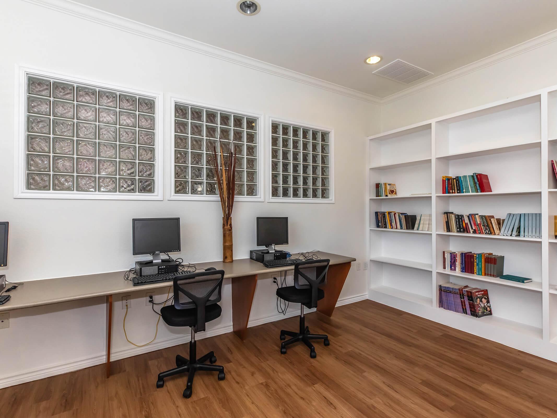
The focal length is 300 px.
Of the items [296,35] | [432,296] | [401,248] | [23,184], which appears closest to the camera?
[23,184]

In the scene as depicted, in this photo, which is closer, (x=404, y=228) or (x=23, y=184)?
(x=23, y=184)

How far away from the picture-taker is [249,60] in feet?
11.7

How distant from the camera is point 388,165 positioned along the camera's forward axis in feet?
14.1

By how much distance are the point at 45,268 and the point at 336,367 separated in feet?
8.59

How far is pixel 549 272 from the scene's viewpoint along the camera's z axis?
2.75 meters

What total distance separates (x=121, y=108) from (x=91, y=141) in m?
0.42

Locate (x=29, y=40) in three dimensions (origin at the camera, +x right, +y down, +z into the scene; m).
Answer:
(-2.04, -1.38, 2.55)

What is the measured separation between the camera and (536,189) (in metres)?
2.95

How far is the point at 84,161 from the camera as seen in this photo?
2763mm

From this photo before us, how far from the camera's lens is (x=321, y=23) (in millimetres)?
2898

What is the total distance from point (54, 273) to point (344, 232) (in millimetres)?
3361

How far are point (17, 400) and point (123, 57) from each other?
2923 mm

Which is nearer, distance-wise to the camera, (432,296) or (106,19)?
(106,19)

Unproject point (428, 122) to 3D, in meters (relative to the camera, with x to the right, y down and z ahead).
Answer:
(1.90, -1.09, 3.77)

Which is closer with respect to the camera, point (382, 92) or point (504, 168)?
point (504, 168)

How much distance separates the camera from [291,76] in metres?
3.91

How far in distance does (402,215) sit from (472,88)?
70.9 inches

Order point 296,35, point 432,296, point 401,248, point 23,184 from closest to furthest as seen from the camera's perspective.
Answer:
point 23,184
point 296,35
point 432,296
point 401,248

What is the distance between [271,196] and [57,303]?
2.32m

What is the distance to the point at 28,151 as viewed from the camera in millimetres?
2551

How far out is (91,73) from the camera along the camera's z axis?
2767 mm

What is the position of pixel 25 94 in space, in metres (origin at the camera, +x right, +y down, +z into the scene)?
(-2.05, -0.93, 2.53)
